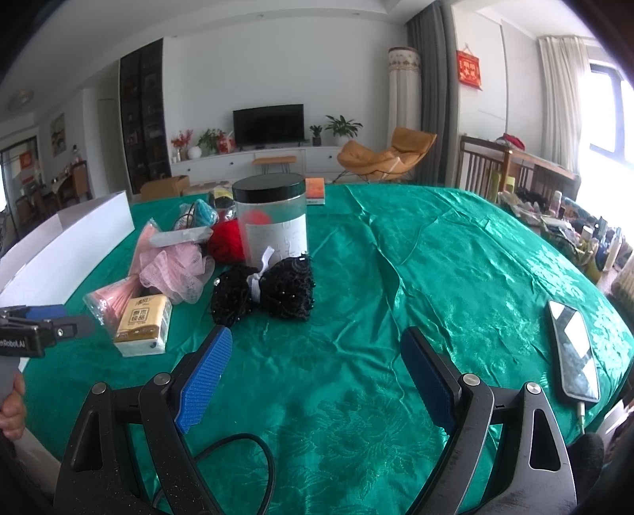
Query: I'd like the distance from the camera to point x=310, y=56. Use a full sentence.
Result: From the look of it, point x=310, y=56 is 219 centimetres from the camera.
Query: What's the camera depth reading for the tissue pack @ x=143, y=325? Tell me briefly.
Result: The scene depth at the tissue pack @ x=143, y=325 is 20 centimetres.
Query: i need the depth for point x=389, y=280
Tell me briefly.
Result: Point x=389, y=280 has a depth from the camera of 29 centimetres.
